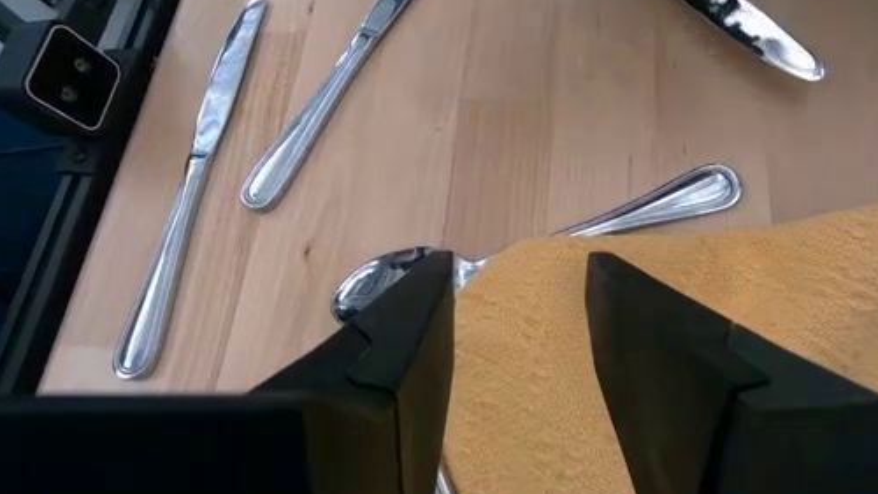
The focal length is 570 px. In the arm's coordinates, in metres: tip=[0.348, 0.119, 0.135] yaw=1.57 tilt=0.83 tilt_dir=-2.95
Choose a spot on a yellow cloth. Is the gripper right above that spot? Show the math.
Yellow cloth: at (822, 310)
Where the gripper would land: (557, 364)
Gap right in the picture ≈ 0.092 m
Gap up in the picture ≈ 0.016 m
Picture right, in the arm's axes = (cos(yaw), sin(yaw)) = (cos(1.57), sin(1.57)) = (0.001, 1.000)
Picture up, in the arm's axes = (-sin(yaw), cos(yaw)) = (-1.000, 0.001)
Move = gap right * picture right + gap up * picture up = 0.092 * (0.001, 1.000) + 0.016 * (-1.000, 0.001) = (-0.016, 0.092) m
Target = tip + move = (0.348, 0.119) + (-0.016, 0.092) = (0.332, 0.211) m
Length of the move = sqrt((-0.016)^2 + 0.092^2) = 0.093 m
Lined up (within 0.02 m)? 0.093 >= 0.02, so no
